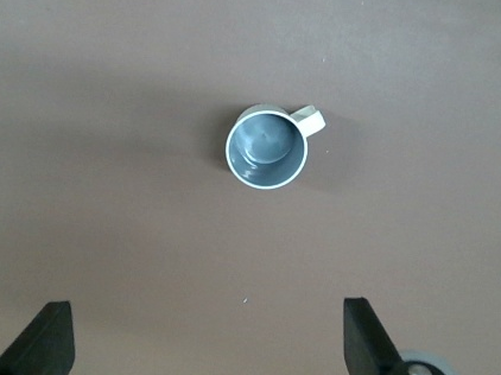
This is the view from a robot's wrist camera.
[request] After a 20 cm push forward along its pointing axis, is the end effector still shy of the handle at 310,120? Write 1 for yes and 0 for no.
[reply] 1
[request] How much up or down, in tool terms, separates the jaws' aim from the handle at 310,120?
[reply] Looks like 4.3 cm up.
[request] In the end effector frame, what up/down move lines me up with the cup at 267,146?
[reply] 0.7 cm up in the wrist view.
[request] What is the depth value of the cup at 267,146?
[reply] The depth is 54.8 cm.
[request] Relative to my gripper, is the cup at 267,146 on the left or the right?
[reply] Right, as far as I can tell.
